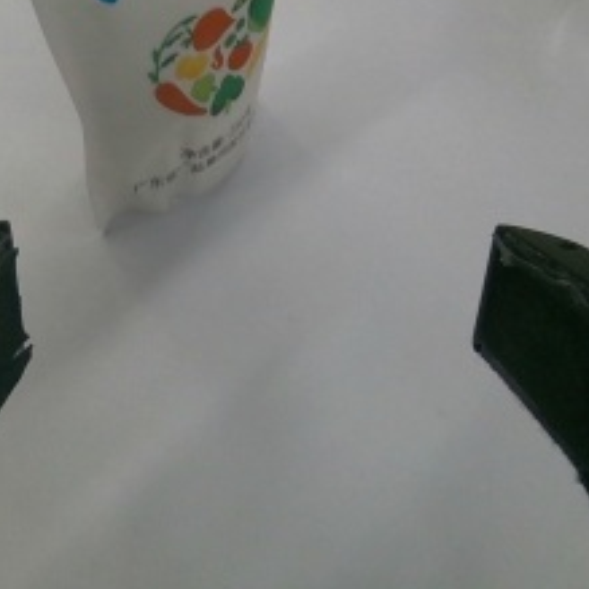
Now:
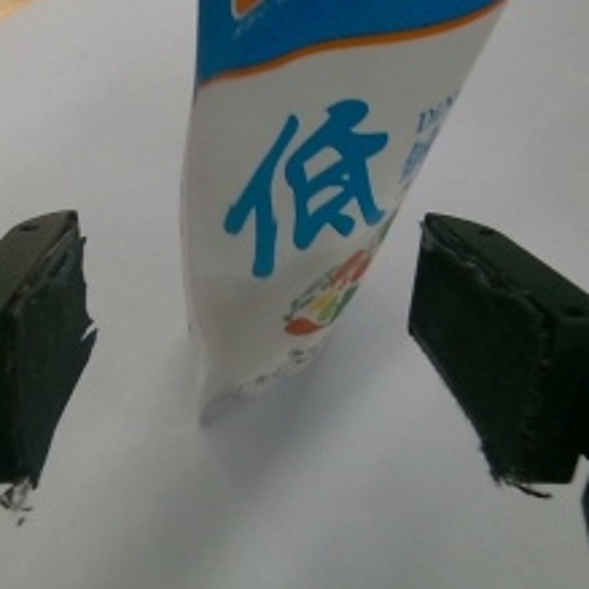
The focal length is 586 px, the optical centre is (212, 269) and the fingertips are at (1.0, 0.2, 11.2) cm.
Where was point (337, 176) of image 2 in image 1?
out of view
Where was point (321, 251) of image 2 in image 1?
out of view
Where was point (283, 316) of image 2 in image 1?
[148, 71]
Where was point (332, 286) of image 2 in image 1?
[197, 49]
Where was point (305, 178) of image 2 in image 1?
out of view
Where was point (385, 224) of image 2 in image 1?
out of view
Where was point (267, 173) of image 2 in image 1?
out of view
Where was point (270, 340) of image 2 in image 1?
[140, 108]
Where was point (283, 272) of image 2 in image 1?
[131, 2]
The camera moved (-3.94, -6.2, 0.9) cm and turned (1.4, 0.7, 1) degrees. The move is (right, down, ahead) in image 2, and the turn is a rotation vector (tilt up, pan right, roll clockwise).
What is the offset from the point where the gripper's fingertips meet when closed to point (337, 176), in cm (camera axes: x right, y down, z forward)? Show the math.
Match in image 1: out of view, so can't triangulate
Depth ≈ 12.3 cm
Right of the camera = (x − centre x) × depth ÷ focal length = (337 − 212) × 12.3 ÷ 586 = 2.6 cm
Down from the camera = (y − centre y) × depth ÷ focal length = (176 − 269) × 12.3 ÷ 586 = -2.0 cm
Offset = (right, down, depth) − fingertips = (2.6, -2.0, 12.3) − (1.0, 0.2, 11.2) = (1.6, -2.2, 1.1) cm
Between the fingers? no
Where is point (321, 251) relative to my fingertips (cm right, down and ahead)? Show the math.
Match in image 1: out of view, so can't triangulate
Depth ≈ 13.6 cm
Right of the camera = (x − centre x) × depth ÷ focal length = (321 − 212) × 13.6 ÷ 586 = 2.5 cm
Down from the camera = (y − centre y) × depth ÷ focal length = (251 − 269) × 13.6 ÷ 586 = -0.4 cm
Offset = (right, down, depth) − fingertips = (2.5, -0.4, 13.6) − (1.0, 0.2, 11.2) = (1.5, -0.6, 2.4) cm
Between the fingers? no
